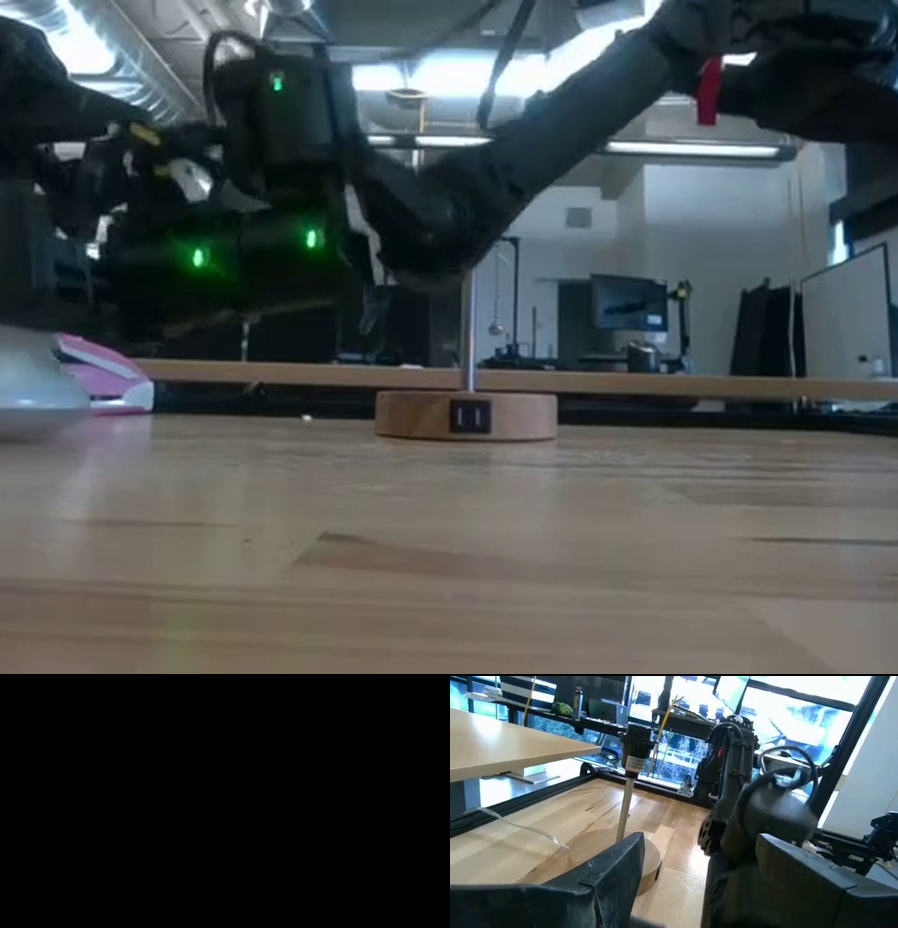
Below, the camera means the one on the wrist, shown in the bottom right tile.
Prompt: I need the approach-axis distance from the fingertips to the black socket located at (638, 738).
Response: roughly 8 in

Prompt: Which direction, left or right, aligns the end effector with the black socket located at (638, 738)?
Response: left

